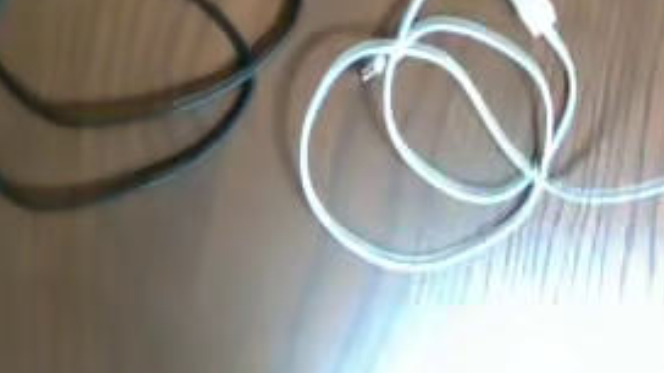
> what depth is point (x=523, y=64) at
36.4 centimetres
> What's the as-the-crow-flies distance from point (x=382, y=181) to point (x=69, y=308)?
14.6 centimetres
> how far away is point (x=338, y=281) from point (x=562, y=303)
10.8 centimetres
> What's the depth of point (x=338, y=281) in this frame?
36.0 centimetres
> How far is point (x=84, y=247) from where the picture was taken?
33.6 centimetres
